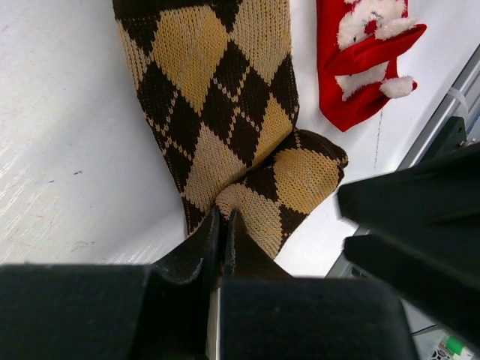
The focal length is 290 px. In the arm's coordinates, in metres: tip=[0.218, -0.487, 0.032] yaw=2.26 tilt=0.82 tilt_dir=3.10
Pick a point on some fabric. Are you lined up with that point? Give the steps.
Fabric: pixel (211, 67)
Spot straight below the gripper: (208, 204)
Gap right in the picture: about -0.008 m
Gap up in the picture: about 0.071 m
Picture right, in the arm's axes = (cos(yaw), sin(yaw)) = (cos(2.26), sin(2.26)) = (-0.636, 0.772)
Picture up, in the arm's axes = (-sin(yaw), cos(yaw)) = (-0.772, -0.636)
Move = gap right * picture right + gap up * picture up = -0.008 * (-0.636, 0.772) + 0.071 * (-0.772, -0.636) = (-0.050, -0.051) m
Target = tip + move = (0.218, -0.487) + (-0.050, -0.051) = (0.168, -0.538) m
Distance to move = sqrt((-0.050)^2 + (-0.051)^2) = 0.071 m
Lined up (within 0.02 m)? 0.071 >= 0.02, so no
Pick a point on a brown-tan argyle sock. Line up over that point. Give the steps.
Brown-tan argyle sock: pixel (275, 196)
Spot straight below the gripper: (208, 204)
Gap right in the picture: about 0.016 m
Gap up in the picture: about 0.013 m
Picture right, in the arm's axes = (cos(yaw), sin(yaw)) = (cos(2.26), sin(2.26)) = (-0.636, 0.772)
Picture up, in the arm's axes = (-sin(yaw), cos(yaw)) = (-0.772, -0.636)
Move = gap right * picture right + gap up * picture up = 0.016 * (-0.636, 0.772) + 0.013 * (-0.772, -0.636) = (-0.020, 0.004) m
Target = tip + move = (0.218, -0.487) + (-0.020, 0.004) = (0.198, -0.483) m
Distance to move = sqrt((-0.020)^2 + 0.004^2) = 0.02040 m
Lined up before moving (within 0.02 m)? 0.02040 >= 0.02, so no
